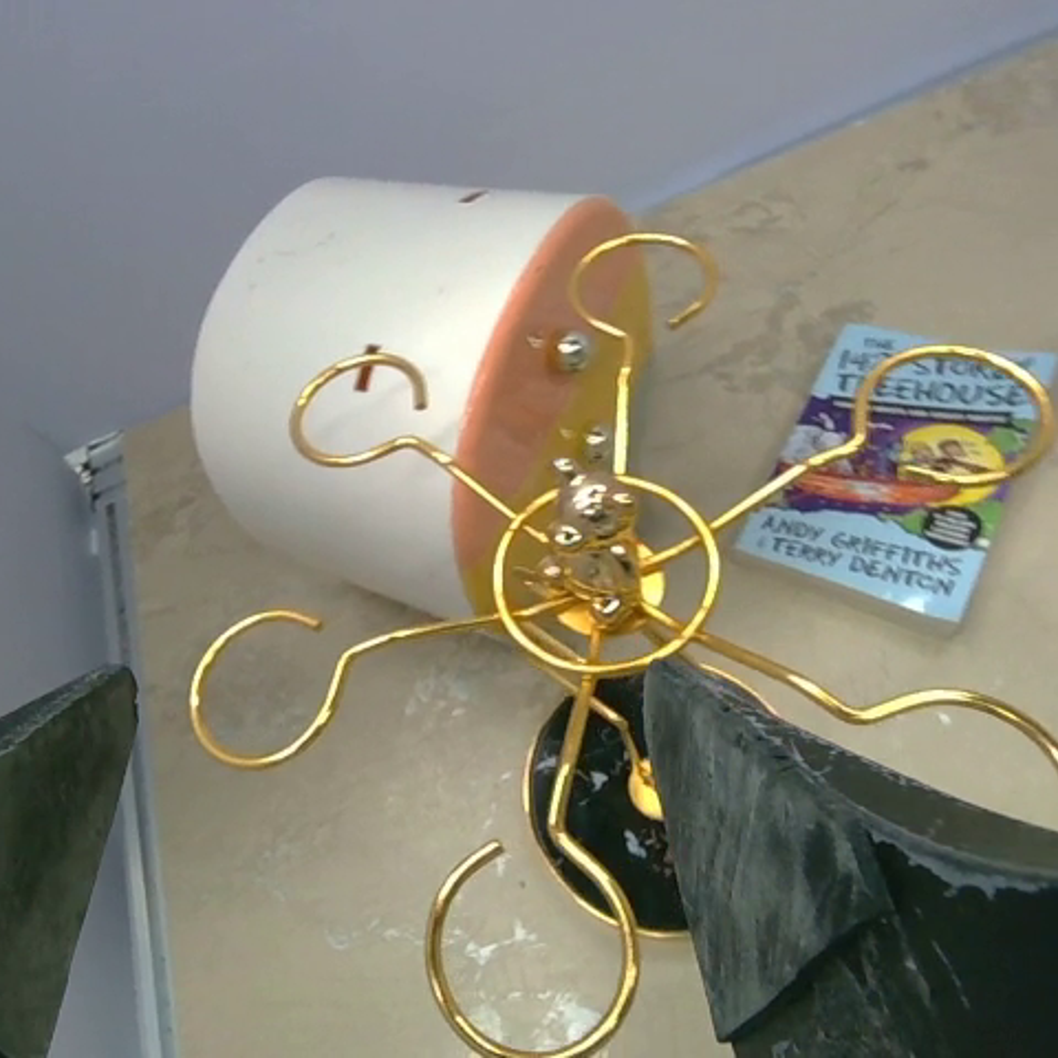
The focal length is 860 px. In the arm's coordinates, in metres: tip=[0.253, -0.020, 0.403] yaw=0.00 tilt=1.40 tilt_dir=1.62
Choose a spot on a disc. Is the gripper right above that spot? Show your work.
Disc: pixel (607, 821)
Going straight down, the gripper lands at: (611, 949)
Error right in the image ~ 0.007 m
Error up in the image ~ 0.065 m
Image right, in the arm's axes = (cos(yaw), sin(yaw)) = (cos(0.00), sin(0.00)) = (1.000, 0.000)
Image up, in the arm's axes = (-sin(yaw), cos(yaw)) = (0.000, 1.000)
Move = error right * image right + error up * image up = 0.007 * (1.000, 0.000) + 0.065 * (0.000, 1.000) = (0.007, 0.065) m
Goal = tip + move = (0.253, -0.020) + (0.007, 0.065) = (0.260, 0.045) m
Length of the move = sqrt(0.007**2 + 0.065**2) = 0.065 m
Lined up (within 0.02 m)? 0.065 >= 0.02, so no
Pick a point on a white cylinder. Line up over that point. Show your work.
White cylinder: pixel (439, 276)
Going straight down, the gripper lands at: (611, 949)
Error right in the image ~ -0.023 m
Error up in the image ~ 0.252 m
Image right, in the arm's axes = (cos(yaw), sin(yaw)) = (cos(0.00), sin(0.00)) = (1.000, 0.000)
Image up, in the arm's axes = (-sin(yaw), cos(yaw)) = (0.000, 1.000)
Move = error right * image right + error up * image up = -0.023 * (1.000, 0.000) + 0.252 * (0.000, 1.000) = (-0.023, 0.252) m
Goal = tip + move = (0.253, -0.020) + (-0.023, 0.252) = (0.230, 0.232) m
Length of the move = sqrt((-0.023)**2 + 0.252**2) = 0.253 m
Lined up already (within 0.02 m)? 0.253 >= 0.02, so no
